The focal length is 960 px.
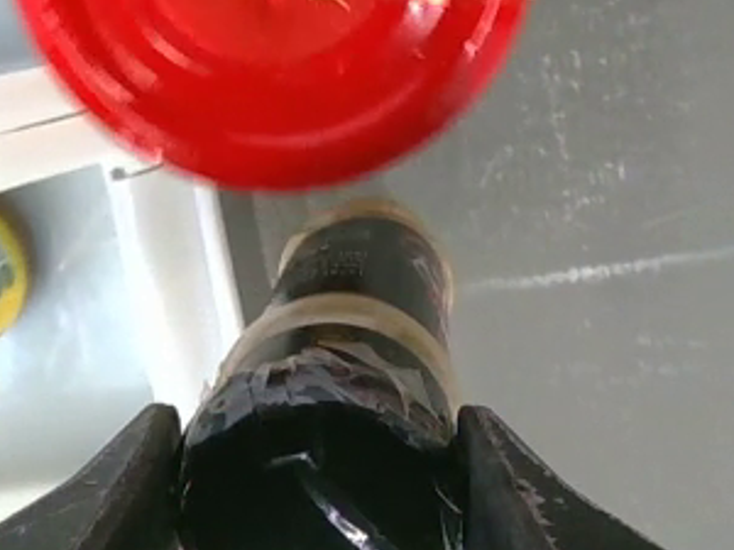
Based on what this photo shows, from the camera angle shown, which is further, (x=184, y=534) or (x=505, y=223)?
(x=505, y=223)

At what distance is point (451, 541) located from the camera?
0.128m

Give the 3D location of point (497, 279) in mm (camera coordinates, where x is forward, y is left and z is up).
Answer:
(270, -36, -2)

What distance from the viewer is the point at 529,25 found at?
0.249 meters

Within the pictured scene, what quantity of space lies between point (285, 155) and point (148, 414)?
43 millimetres

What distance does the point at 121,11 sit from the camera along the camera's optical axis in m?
0.116

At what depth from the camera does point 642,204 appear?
264 millimetres

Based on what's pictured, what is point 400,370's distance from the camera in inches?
5.50

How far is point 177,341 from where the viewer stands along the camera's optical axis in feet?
0.750

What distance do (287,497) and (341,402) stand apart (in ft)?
0.050

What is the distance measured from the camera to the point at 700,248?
0.268 m

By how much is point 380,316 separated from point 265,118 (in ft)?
0.153

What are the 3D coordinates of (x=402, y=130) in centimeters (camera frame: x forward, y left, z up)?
(12.1, -0.4, 1.8)

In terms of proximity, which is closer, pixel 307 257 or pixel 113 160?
pixel 307 257

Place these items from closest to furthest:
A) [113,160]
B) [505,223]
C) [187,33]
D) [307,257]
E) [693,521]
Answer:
[187,33] < [307,257] < [113,160] < [505,223] < [693,521]

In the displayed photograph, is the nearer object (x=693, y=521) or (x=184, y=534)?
(x=184, y=534)

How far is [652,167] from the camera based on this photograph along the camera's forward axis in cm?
26.1

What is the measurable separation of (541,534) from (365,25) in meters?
0.063

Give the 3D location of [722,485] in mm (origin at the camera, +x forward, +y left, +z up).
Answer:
(290, -108, -64)

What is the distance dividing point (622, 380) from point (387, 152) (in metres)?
0.178

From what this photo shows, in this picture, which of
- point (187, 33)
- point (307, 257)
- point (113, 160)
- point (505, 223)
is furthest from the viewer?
point (505, 223)

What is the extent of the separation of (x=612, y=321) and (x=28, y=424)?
0.172 m

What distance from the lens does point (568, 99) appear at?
0.838 feet
